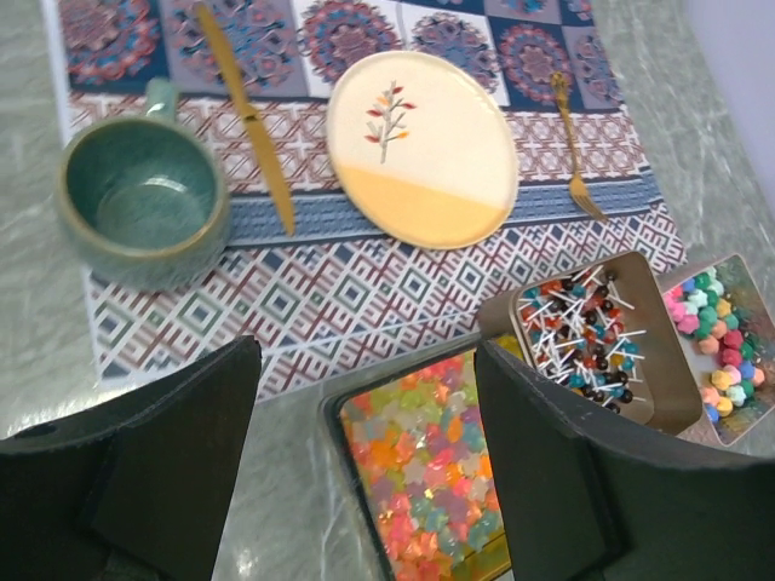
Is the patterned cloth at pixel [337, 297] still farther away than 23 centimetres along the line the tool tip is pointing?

no

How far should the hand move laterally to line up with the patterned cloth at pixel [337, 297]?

For the patterned cloth at pixel [337, 297]: 3.8 centimetres to the left.

